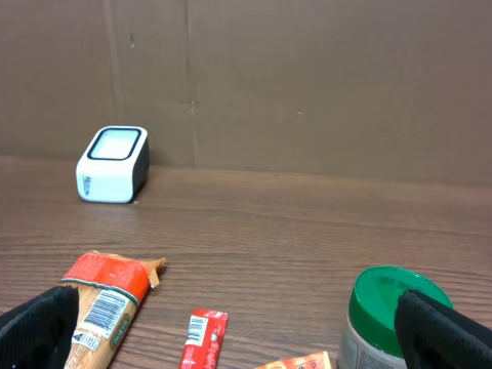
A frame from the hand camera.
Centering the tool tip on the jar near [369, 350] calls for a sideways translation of 8.9 cm right.
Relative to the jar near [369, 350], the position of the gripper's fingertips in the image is higher.
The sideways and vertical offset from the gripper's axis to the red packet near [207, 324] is 2.8 cm left and 17.0 cm down.
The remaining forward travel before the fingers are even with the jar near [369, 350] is 8.5 cm.
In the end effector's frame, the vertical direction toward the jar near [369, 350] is down.
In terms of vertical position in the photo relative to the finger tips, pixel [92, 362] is further down.
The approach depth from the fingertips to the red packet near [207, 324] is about 14.8 cm.
